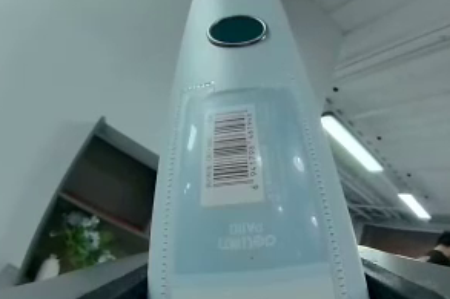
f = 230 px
Q: Is the breadth of the barcode label smaller than 4 centimetres? (yes/no)
A: Yes.
Q: I'd like the real length of the barcode label, please. In cm, please.
A: Approximately 4.0 centimetres.
Q: From the camera, how far is the barcode label (cm)?
A: Approximately 9.5 centimetres.
